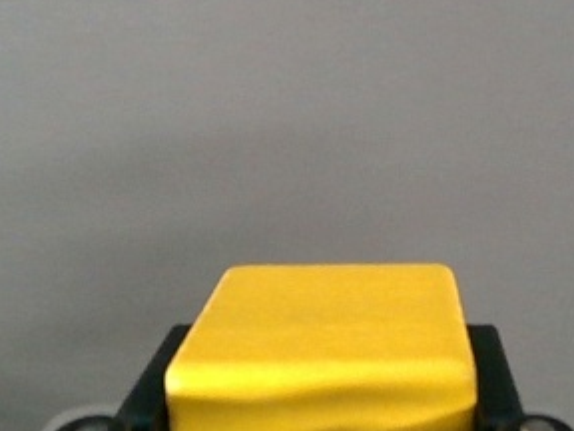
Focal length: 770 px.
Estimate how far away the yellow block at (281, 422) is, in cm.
11.8
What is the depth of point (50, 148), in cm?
44.6
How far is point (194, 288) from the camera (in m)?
0.458
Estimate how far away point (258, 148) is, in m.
0.436
